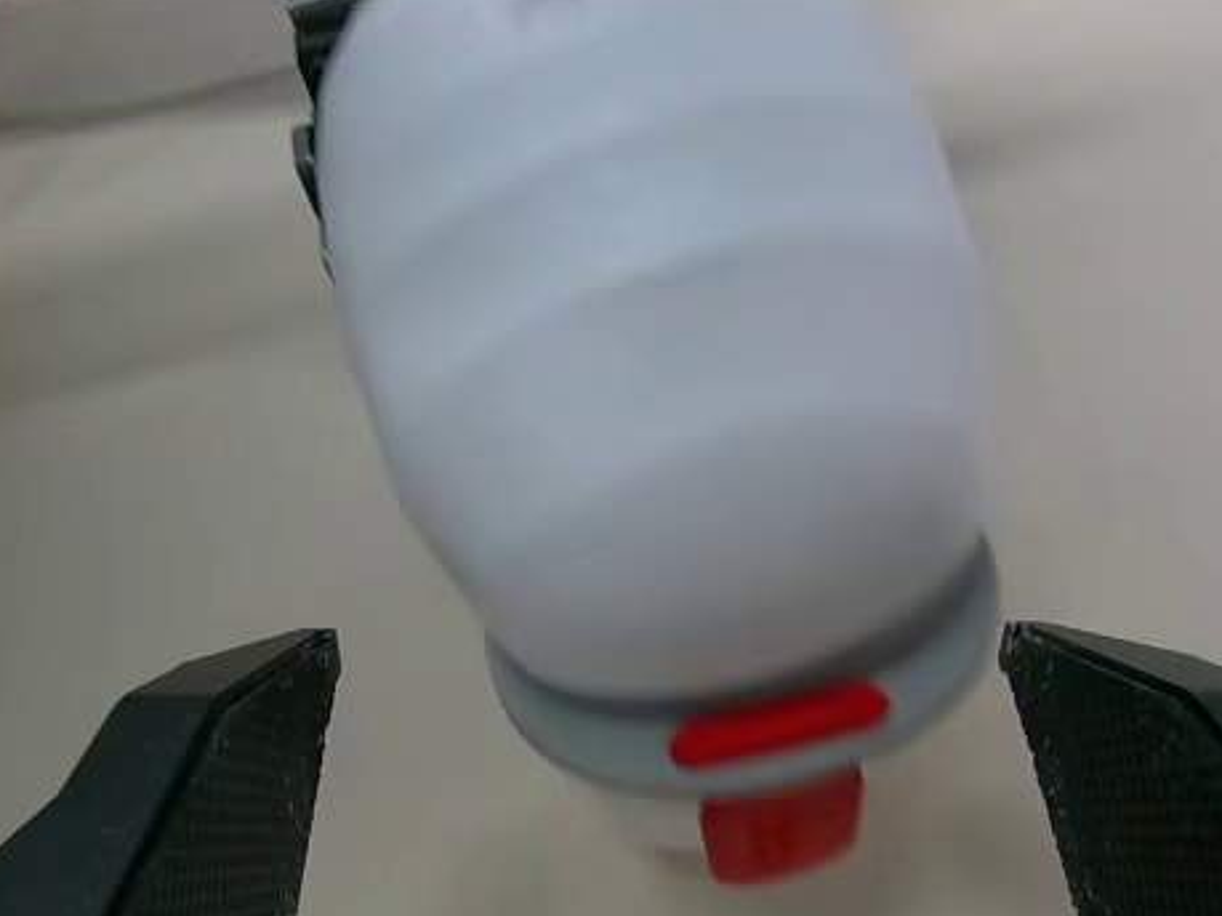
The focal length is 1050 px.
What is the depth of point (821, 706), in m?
0.090
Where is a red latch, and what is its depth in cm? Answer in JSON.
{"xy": [776, 725], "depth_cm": 9.0}
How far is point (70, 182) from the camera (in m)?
0.257
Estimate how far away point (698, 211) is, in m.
0.080
